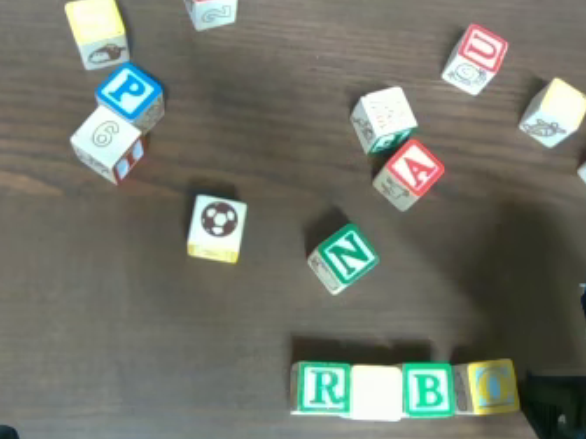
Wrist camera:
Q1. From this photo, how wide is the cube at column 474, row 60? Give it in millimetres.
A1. 33

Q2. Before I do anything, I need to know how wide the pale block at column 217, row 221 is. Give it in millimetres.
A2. 29

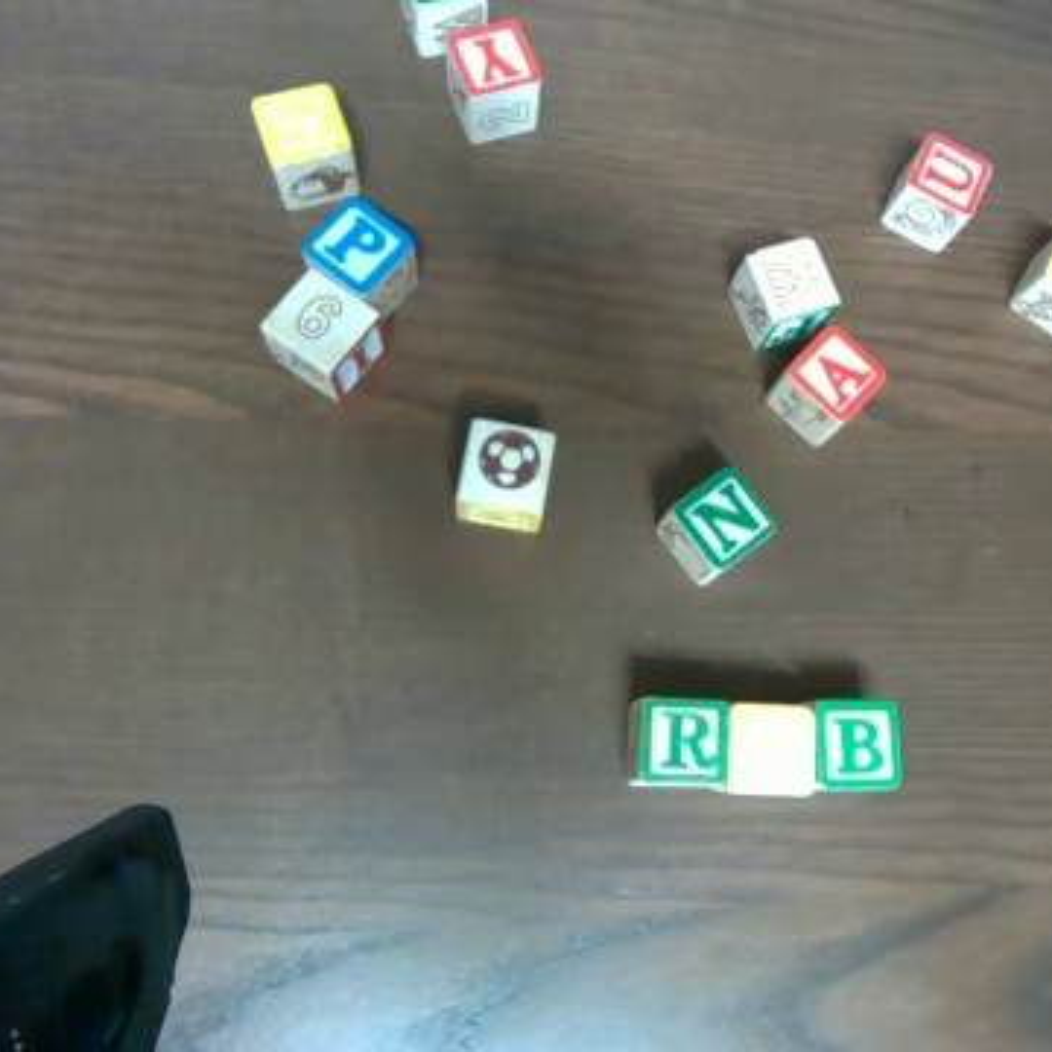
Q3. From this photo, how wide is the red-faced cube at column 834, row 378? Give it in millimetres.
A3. 40

